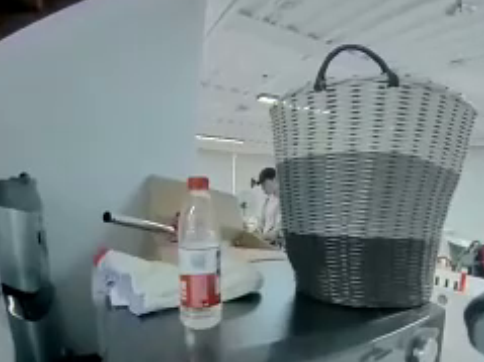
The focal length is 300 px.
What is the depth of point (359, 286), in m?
0.544
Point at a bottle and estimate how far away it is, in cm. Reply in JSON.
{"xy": [197, 231], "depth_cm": 42.5}
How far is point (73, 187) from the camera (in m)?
1.392
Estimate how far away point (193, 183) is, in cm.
43.0
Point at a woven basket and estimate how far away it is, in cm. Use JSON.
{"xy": [369, 152], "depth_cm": 49.9}
